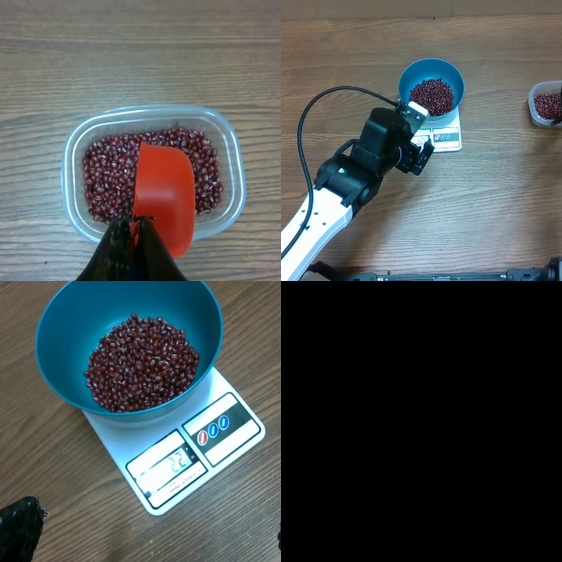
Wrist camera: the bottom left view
Q1. which way in the cam pic up or down so the jaws face the blue bowl at pixel x=59, y=367
A1. up

Q2. Which way to the blue bowl at pixel x=59, y=367 from the tool tip, left or right?
A2. left

Q3. Compared with the jaws, is the white scale at pixel x=222, y=429 on the left or the right?
A3. right

Q4. Measured only along the gripper's pointing direction, how far away from the fingertips is the blue bowl at pixel x=59, y=367, in cm? Round it. Just the number.
A4. 17

